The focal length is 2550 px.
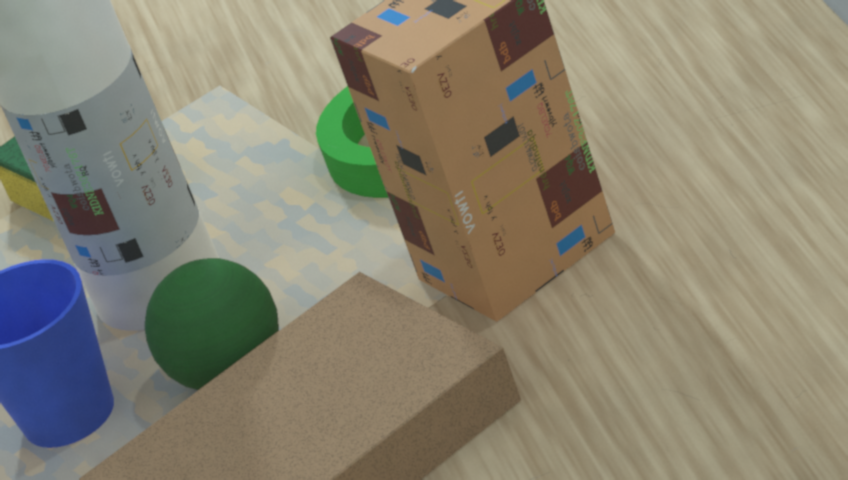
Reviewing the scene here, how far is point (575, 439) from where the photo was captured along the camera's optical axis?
124.7 cm

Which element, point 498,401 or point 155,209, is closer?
point 498,401

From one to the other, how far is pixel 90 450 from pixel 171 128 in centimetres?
30.3

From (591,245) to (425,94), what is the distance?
0.156 meters

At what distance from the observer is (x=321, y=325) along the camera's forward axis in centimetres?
132.0

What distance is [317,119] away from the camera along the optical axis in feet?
5.099

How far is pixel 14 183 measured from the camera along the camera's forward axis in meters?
1.554

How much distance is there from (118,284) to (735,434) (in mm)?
378

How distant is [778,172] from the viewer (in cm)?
137.4

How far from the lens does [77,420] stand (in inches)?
53.33

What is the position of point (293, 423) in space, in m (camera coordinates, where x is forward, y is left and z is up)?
(1.261, 0.064, -0.091)

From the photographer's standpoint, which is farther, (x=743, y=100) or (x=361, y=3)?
(x=361, y=3)

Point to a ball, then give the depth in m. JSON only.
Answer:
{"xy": [207, 319], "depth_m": 1.315}

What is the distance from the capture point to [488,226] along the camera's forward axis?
1314 mm

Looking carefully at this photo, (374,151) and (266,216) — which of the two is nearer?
(374,151)

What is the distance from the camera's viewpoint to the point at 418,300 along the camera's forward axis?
137.6cm

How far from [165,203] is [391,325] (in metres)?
0.168

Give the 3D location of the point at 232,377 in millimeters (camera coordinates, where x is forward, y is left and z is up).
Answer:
(1306, 98, -70)
